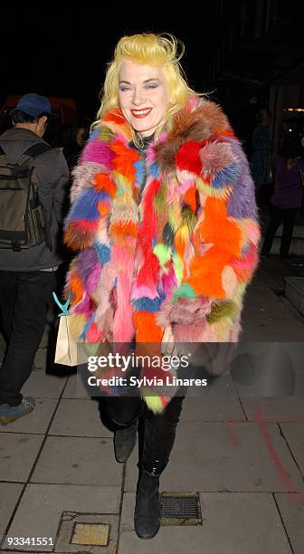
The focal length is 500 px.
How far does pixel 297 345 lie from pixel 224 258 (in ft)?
9.57

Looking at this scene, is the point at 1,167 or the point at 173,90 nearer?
the point at 173,90

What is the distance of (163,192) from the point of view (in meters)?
2.11

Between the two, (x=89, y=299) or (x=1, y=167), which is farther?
(x=1, y=167)

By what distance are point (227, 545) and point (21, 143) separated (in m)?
2.42

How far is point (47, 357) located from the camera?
14.0 feet

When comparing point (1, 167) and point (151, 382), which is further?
point (1, 167)

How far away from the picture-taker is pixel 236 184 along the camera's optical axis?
6.72 feet

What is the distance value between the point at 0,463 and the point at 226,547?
51.7 inches

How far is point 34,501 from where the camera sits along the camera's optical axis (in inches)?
97.0

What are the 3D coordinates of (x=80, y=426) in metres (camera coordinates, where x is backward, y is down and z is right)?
(-3.19, 0.96, -0.46)

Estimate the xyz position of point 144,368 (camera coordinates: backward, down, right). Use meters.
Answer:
(-2.22, 0.41, -0.03)

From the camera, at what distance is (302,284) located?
5707 millimetres

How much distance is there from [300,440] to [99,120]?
223 cm

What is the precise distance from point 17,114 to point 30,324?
1.32 metres

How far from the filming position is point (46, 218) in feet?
10.0

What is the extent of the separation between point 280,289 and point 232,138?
479cm

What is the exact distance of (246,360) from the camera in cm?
425

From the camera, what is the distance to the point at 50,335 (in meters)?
4.79

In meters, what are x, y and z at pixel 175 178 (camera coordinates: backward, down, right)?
(-2.10, -0.42, 0.10)

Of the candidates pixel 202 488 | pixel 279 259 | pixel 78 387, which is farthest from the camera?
pixel 279 259

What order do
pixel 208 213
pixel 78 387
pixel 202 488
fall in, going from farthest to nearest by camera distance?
pixel 78 387, pixel 202 488, pixel 208 213

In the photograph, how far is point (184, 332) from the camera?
6.68 ft
